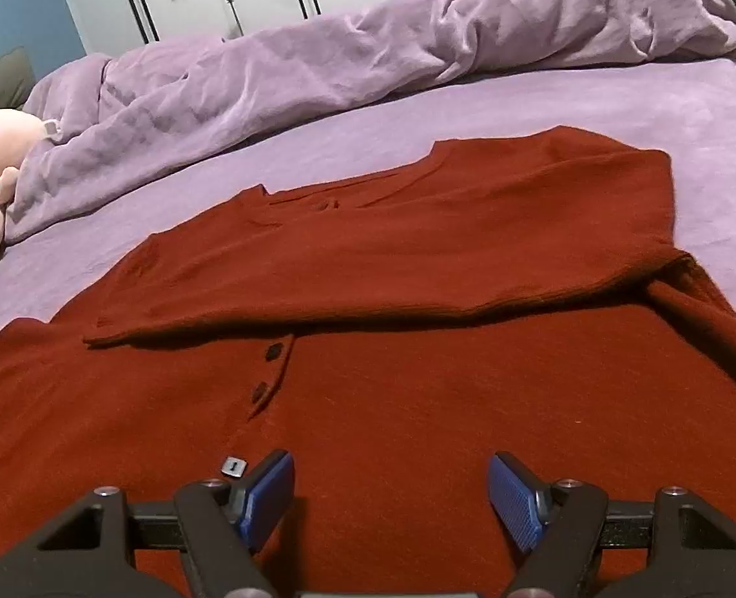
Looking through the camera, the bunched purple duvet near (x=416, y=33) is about 61 centimetres away.
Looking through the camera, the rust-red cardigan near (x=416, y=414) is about 19 centimetres away.
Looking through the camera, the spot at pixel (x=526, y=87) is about 54 centimetres away.
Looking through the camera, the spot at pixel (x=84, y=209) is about 74 centimetres away.
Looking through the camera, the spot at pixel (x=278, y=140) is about 64 centimetres away.
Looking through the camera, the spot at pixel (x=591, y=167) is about 29 centimetres away.
